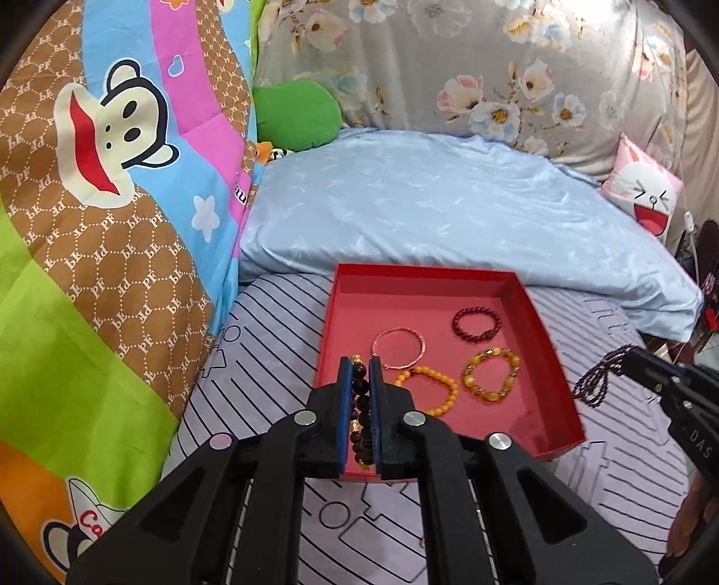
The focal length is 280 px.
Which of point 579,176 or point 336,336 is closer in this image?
point 336,336

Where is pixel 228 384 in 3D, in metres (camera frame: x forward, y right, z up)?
(0.264, -0.142, -0.099)

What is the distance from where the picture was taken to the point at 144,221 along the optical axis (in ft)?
0.717

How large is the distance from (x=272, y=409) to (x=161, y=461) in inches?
5.45

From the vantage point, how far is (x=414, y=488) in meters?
0.191

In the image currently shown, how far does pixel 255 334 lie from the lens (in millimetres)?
319

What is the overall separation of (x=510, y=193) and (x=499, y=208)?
0.129 meters

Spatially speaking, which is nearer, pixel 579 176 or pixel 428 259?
pixel 428 259

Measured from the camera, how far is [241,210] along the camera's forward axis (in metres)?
0.421

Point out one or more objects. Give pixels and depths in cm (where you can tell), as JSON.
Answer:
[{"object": "light blue pillow", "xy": [449, 202], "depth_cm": 51.3}, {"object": "red tray", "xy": [552, 360], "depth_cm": 23.4}, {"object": "thin pink-gold bangle", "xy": [398, 348]}, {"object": "floral cushion", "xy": [449, 67], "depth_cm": 71.3}, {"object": "amber bracelet", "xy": [492, 373]}, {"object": "dark red bead bracelet", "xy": [476, 323]}]

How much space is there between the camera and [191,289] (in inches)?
10.72

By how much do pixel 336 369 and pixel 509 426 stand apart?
0.633 ft

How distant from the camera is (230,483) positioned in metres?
0.055

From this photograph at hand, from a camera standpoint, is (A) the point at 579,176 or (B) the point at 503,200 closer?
(B) the point at 503,200

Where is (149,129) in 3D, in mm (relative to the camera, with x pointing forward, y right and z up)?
(235, -273, 213)

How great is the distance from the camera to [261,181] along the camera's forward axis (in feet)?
1.903

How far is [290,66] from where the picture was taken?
0.747 metres

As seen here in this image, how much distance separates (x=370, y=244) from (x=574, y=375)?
1.108 ft
